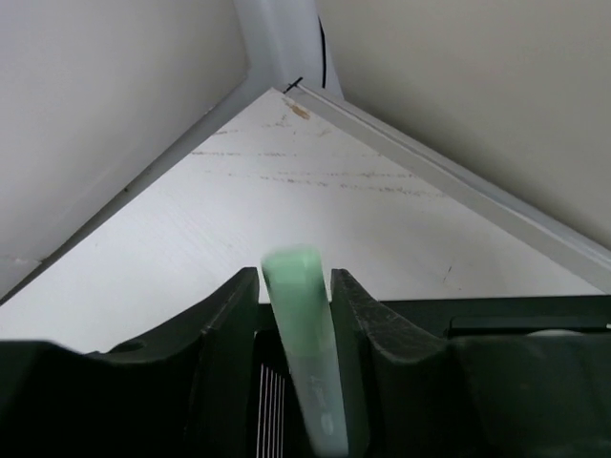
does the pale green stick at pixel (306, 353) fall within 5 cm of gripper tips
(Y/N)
Y
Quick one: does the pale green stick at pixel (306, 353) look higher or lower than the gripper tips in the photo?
lower
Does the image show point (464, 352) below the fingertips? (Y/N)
Y
